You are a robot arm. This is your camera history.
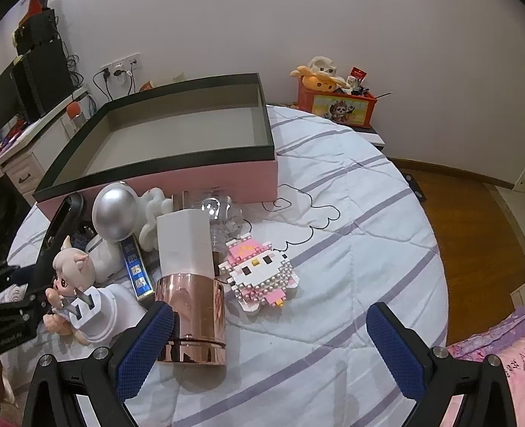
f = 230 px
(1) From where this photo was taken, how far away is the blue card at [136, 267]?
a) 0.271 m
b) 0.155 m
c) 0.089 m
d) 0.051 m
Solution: b
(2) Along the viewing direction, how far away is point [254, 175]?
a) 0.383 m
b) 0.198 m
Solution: b
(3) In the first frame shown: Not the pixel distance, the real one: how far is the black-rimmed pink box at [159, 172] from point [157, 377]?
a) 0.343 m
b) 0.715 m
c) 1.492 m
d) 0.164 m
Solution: d
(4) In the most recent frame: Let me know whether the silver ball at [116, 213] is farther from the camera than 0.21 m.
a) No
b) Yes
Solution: a
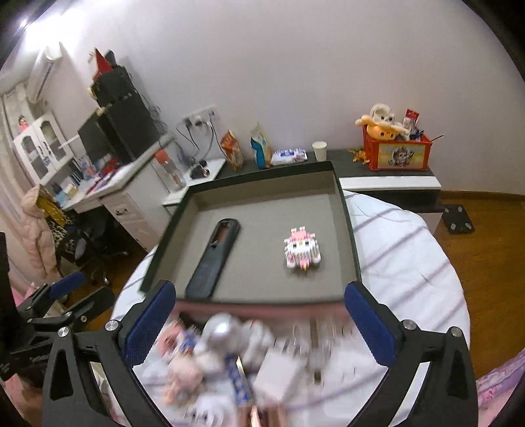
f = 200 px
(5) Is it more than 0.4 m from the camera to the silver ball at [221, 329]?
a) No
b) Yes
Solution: a
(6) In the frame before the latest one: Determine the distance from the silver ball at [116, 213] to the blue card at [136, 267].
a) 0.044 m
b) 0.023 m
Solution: a
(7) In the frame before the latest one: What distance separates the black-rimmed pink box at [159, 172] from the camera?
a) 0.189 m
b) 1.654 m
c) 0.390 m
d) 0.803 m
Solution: a
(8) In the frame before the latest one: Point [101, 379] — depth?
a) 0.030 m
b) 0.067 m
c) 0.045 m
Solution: c
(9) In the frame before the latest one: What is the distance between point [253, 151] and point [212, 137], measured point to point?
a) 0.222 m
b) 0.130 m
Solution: b
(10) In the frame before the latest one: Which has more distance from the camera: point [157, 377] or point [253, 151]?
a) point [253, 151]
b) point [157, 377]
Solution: a
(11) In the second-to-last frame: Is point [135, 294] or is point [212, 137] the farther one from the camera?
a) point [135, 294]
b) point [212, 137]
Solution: b
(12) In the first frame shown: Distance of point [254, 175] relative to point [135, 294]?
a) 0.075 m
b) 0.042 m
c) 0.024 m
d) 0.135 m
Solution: d
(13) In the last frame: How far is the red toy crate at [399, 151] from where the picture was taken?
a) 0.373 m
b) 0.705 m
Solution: b
